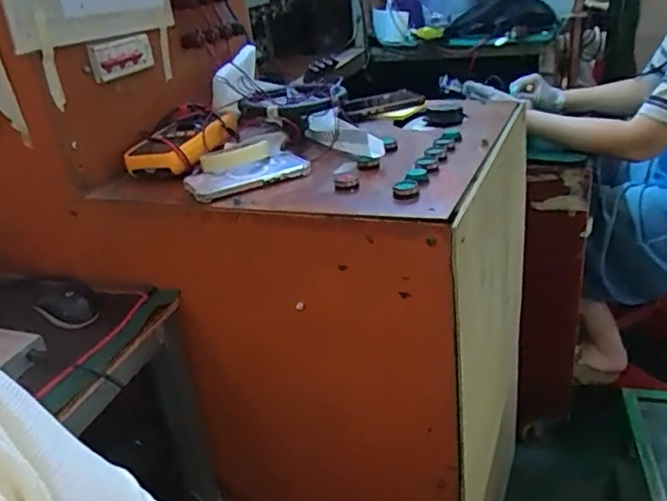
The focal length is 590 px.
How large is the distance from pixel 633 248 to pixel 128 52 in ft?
3.274

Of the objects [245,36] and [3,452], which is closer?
[3,452]

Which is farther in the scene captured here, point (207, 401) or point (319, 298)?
point (207, 401)

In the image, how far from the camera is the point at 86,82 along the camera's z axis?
2.502ft

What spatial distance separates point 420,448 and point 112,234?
1.603 feet

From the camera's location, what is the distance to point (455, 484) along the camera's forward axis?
72.5 centimetres

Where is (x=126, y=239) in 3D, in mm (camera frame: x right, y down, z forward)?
(-276, -14, 785)

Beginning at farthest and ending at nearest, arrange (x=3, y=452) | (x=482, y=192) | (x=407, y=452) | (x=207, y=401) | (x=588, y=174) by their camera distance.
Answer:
(x=588, y=174)
(x=207, y=401)
(x=407, y=452)
(x=482, y=192)
(x=3, y=452)

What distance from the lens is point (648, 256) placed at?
1.169 metres

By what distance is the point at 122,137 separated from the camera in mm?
806

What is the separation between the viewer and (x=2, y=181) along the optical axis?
803 millimetres

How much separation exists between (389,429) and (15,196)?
1.949 ft

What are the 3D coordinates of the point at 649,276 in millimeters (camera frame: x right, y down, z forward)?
(646, 53, 1204)

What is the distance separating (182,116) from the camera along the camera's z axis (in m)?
0.890

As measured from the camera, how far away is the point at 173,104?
910mm

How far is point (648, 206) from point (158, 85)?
961 mm

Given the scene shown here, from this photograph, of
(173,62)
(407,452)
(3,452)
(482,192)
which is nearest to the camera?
(3,452)

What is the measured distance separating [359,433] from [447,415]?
126 millimetres

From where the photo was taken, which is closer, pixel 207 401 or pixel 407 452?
pixel 407 452

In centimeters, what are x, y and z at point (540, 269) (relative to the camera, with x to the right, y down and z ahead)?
(43.8, 4.1, 124.9)

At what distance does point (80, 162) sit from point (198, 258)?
0.651 ft

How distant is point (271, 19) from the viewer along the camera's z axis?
1.505m

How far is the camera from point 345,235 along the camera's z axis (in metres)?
0.633
